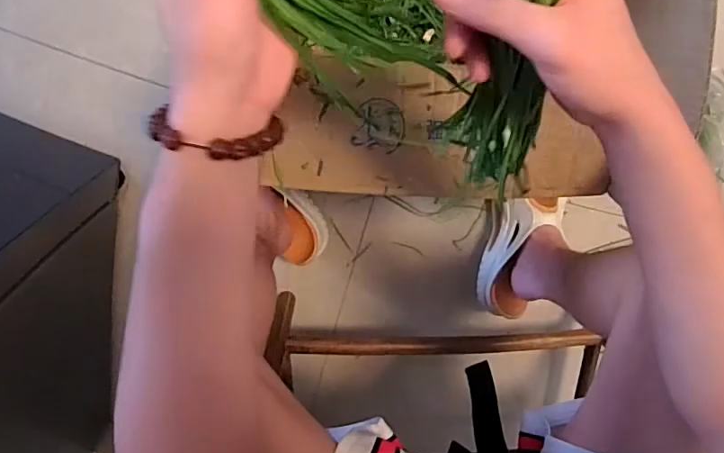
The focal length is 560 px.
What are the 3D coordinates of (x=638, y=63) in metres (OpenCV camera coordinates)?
(0.137, -0.077, 0.240)

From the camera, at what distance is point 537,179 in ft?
1.766

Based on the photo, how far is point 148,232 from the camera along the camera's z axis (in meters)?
0.263

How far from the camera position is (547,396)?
1.124m

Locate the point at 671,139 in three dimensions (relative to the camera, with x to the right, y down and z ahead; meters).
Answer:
(0.160, -0.039, 0.253)

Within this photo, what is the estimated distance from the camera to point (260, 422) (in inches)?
13.53

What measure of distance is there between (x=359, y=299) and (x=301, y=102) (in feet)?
1.680

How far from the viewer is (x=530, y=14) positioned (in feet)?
0.744

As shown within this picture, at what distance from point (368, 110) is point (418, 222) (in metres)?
0.413

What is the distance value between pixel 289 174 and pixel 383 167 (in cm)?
9.7

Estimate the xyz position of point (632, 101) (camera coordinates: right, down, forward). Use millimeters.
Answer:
(132, -57, 241)

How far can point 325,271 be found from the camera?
960 mm

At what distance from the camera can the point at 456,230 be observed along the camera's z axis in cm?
93.0

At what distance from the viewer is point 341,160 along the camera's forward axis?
0.554 m

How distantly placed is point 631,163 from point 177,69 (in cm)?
23.8

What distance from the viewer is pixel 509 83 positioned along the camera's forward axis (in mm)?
279
